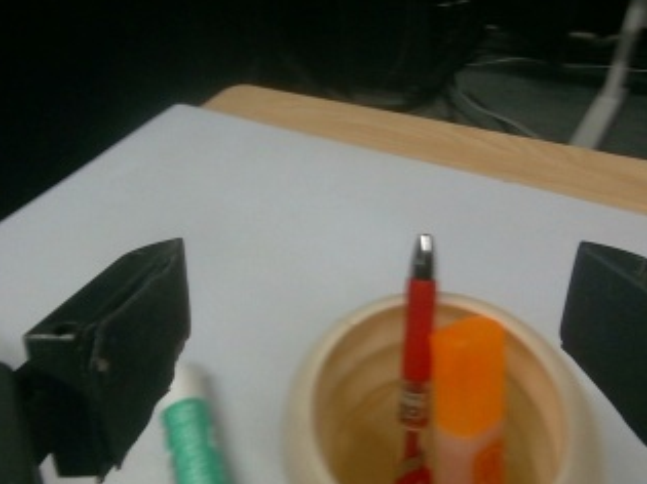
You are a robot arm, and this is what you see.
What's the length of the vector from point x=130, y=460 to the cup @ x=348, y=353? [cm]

15.2 cm

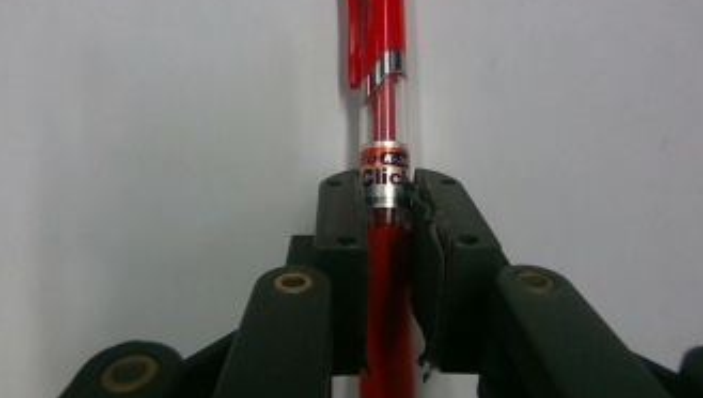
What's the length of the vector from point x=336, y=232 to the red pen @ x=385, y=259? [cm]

1.7 cm

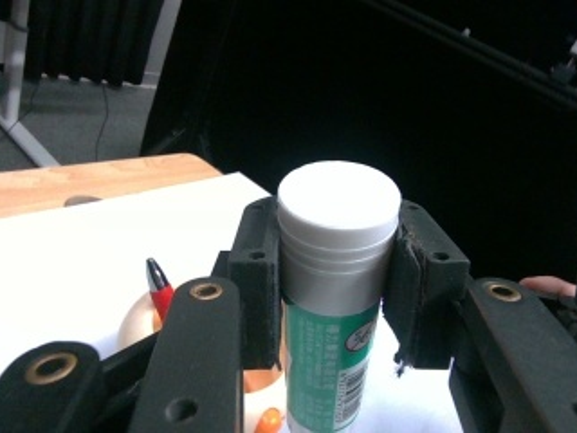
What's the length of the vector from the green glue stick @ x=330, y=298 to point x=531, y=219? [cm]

110.1 cm

